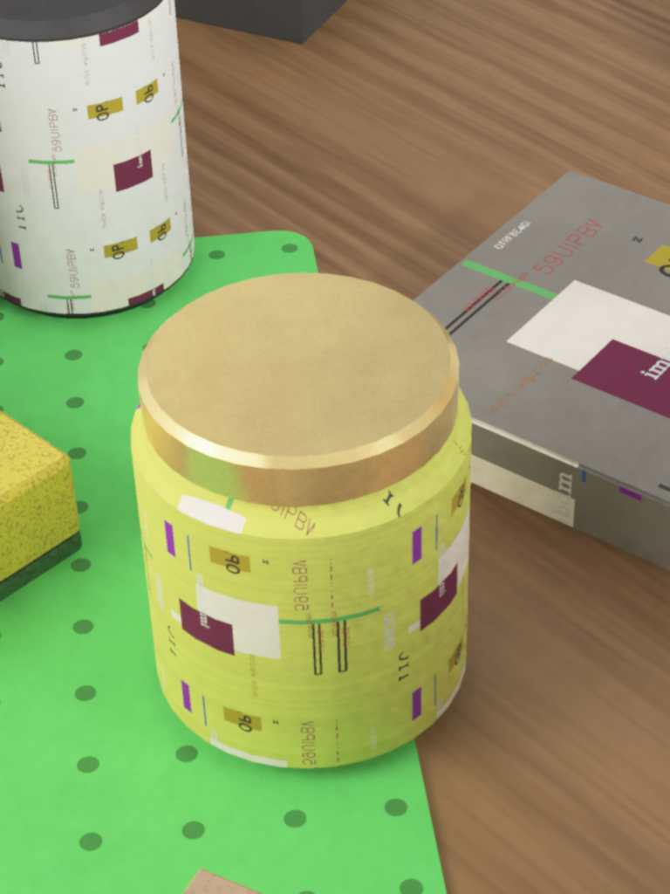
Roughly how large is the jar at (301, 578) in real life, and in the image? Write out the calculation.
Real span ~ 12.5 cm
Edges: (301, 272), (301, 767)
Apparent span = 767 - 272 = 495 px
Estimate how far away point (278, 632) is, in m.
0.47
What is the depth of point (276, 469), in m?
0.45
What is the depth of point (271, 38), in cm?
82.2
